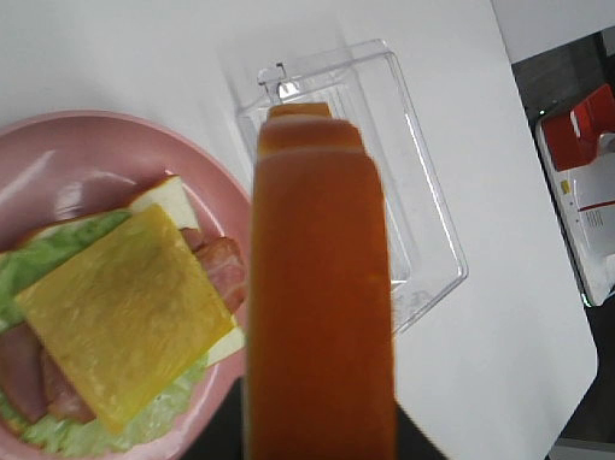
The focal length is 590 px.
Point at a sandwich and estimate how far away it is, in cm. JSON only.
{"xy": [95, 324], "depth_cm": 28.7}
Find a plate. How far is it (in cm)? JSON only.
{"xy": [56, 167], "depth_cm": 30.7}
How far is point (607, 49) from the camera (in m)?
2.968
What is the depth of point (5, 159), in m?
0.285
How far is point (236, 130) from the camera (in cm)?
40.3
